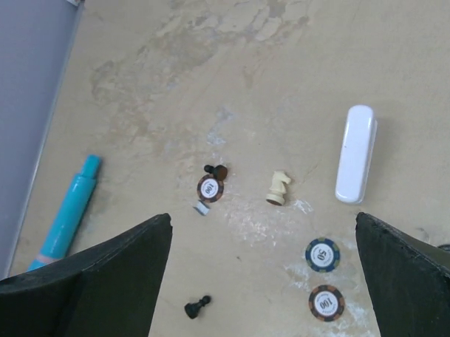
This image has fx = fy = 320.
1. Please work out how wide the white oblong bar is.
Approx. 33 millimeters.
2. Measure longest side of the white oblong bar.
Approx. 105 millimeters.
3. Which is nearest the camera out of the teal marker and the white oblong bar?
The white oblong bar.
